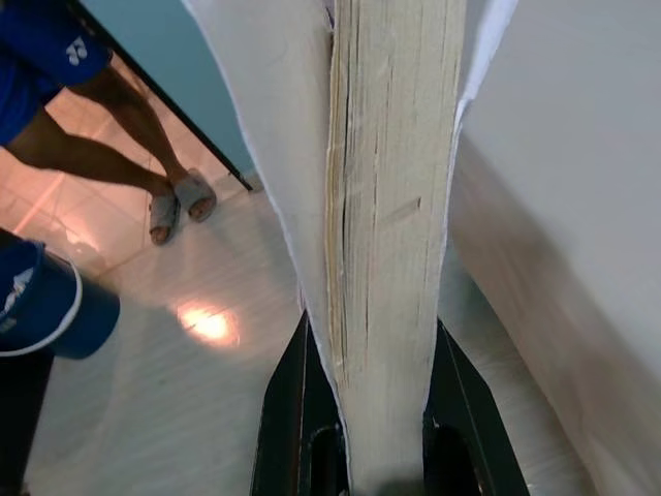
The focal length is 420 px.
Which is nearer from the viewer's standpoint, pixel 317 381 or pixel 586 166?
pixel 317 381

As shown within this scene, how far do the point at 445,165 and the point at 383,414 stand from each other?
40 millimetres

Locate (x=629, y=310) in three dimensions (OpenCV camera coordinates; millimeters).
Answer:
(205, 48, 287)

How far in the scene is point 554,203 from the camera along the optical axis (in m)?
0.332

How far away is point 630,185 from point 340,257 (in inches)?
13.00

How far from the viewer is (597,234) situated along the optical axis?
1.002 feet

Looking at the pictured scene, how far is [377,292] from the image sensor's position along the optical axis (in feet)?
0.208

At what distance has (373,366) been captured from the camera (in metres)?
0.066

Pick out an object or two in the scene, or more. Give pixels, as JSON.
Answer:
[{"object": "blue bin", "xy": [41, 304]}]

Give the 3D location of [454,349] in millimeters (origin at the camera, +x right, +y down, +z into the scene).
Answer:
(22, 20, 75)

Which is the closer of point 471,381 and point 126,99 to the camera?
point 471,381

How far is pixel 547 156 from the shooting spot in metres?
0.349

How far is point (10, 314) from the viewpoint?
106.1cm

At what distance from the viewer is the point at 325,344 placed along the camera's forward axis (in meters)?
0.066

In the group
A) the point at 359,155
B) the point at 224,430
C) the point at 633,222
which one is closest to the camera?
the point at 359,155

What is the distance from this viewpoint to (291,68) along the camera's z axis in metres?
0.061

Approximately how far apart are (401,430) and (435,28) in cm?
6.1

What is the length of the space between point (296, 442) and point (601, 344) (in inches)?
13.69
